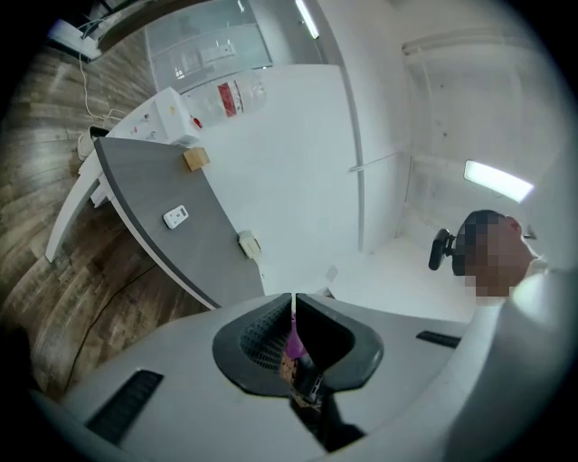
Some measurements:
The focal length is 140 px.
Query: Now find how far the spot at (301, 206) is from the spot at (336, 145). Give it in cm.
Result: Around 65 centimeters.
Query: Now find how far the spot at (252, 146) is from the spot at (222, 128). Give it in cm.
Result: Around 24 centimeters.
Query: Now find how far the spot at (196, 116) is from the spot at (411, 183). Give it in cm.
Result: Around 259 centimeters.
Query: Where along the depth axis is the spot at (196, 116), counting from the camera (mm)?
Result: Depth: 507 millimeters.
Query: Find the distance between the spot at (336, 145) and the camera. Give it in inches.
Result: Looks like 42 inches.
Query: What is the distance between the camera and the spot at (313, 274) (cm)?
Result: I'd say 180 centimeters.
